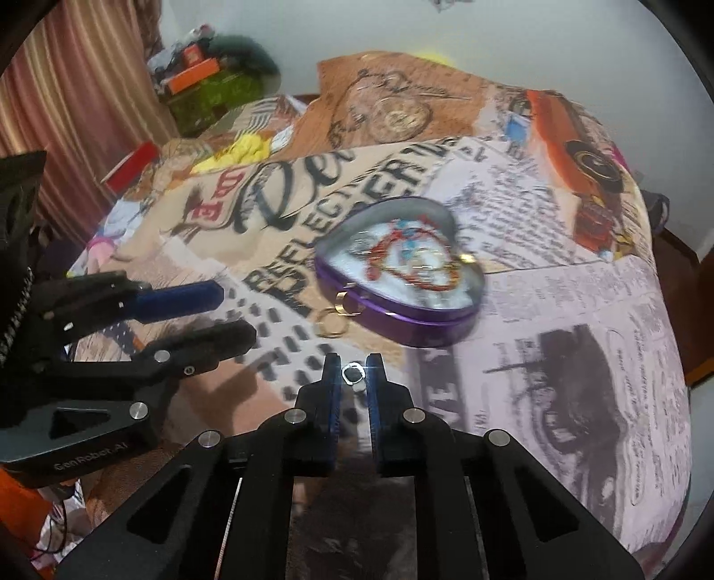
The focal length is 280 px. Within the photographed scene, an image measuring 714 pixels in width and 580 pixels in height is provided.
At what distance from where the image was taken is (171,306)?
0.129 m

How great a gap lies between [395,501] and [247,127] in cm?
108.1

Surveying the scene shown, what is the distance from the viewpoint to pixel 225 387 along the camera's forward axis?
0.134 meters

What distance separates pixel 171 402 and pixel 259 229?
0.607 ft

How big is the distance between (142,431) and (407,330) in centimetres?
12.9

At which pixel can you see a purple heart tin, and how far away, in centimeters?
(402,320), 13.8 centimeters

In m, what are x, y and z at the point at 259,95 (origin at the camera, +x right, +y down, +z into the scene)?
(-0.556, -1.253, 1.337)

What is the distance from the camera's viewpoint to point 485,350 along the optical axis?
14.4 cm

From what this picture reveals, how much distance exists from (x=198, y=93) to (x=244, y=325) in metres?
1.576

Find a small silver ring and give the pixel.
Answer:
[352,374]

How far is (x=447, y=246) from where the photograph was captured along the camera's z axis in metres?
0.172

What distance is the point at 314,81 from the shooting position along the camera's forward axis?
1.222 metres

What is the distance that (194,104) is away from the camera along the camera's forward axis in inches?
42.50

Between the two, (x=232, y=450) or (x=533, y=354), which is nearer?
(x=232, y=450)

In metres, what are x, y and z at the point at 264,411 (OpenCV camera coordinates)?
(-0.042, 0.059, 0.127)

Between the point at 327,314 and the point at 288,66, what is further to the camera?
the point at 288,66

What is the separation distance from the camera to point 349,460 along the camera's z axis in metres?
0.107

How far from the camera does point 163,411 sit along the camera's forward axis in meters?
0.076

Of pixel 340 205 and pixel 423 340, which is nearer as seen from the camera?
pixel 423 340

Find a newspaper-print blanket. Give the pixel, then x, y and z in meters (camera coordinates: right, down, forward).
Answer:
[557,312], at (0.145, 0.012, 0.149)
